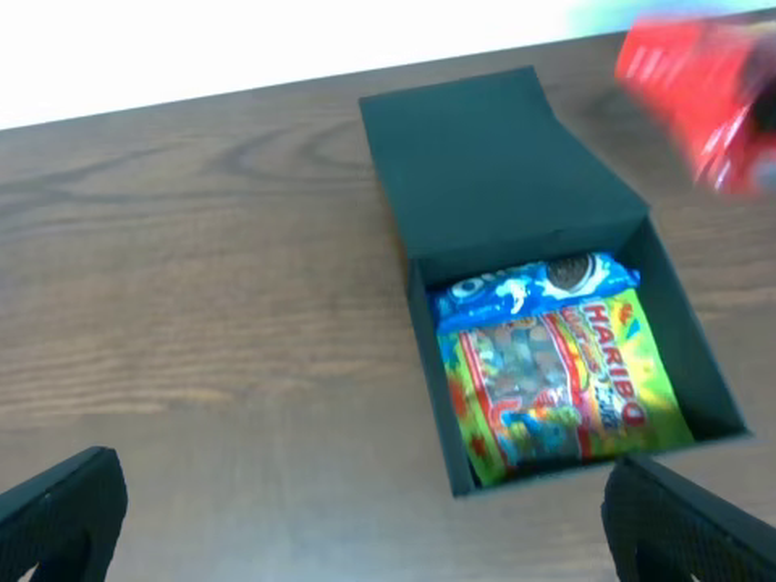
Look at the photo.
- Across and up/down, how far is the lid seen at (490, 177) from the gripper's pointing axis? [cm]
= right 12.4 and down 5.0
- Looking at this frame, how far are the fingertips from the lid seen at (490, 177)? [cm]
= 44.5
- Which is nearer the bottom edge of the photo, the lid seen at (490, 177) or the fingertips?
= the fingertips
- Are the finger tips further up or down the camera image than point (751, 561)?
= up
